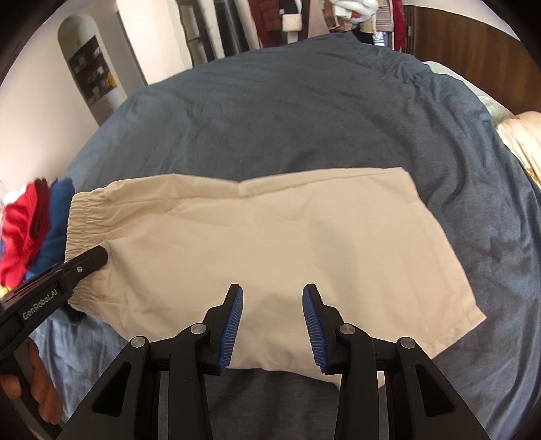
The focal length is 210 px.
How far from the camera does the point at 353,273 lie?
0.16 m

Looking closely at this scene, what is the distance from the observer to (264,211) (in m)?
0.21

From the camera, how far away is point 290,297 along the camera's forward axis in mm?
163

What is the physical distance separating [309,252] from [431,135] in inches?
12.21

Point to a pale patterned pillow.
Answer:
(523, 142)

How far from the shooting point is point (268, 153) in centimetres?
27.9

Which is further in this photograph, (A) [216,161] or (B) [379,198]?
(A) [216,161]

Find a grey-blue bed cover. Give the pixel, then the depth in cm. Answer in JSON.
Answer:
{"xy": [304, 112], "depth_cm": 33.5}

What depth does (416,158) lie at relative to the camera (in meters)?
0.23

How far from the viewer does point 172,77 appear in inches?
33.55

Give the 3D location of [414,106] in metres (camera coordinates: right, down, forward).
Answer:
(0.305, -0.273, 0.311)

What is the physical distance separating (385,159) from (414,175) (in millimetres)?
47

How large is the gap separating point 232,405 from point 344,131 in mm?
375

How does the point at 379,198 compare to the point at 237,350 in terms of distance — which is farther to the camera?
the point at 379,198

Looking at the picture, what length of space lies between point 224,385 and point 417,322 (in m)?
0.17

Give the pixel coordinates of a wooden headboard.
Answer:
(473, 57)

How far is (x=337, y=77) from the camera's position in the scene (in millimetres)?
439

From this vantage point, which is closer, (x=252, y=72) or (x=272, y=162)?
(x=272, y=162)

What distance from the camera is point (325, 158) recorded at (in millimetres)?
259

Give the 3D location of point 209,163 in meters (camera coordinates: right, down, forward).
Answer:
(-0.095, -0.104, 0.288)
